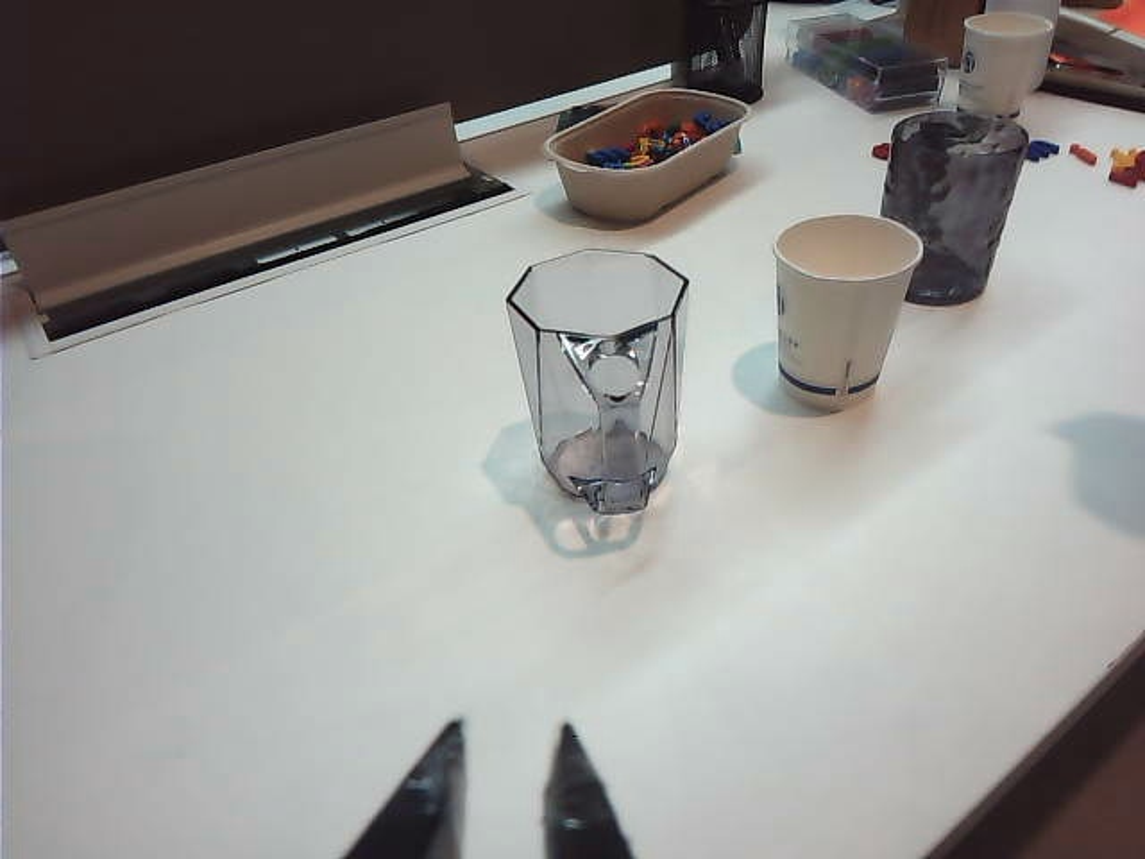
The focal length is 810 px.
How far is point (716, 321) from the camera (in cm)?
52.0
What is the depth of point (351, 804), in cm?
28.7
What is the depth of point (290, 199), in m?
0.678
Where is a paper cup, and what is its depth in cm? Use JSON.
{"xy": [843, 314], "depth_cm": 39.6}
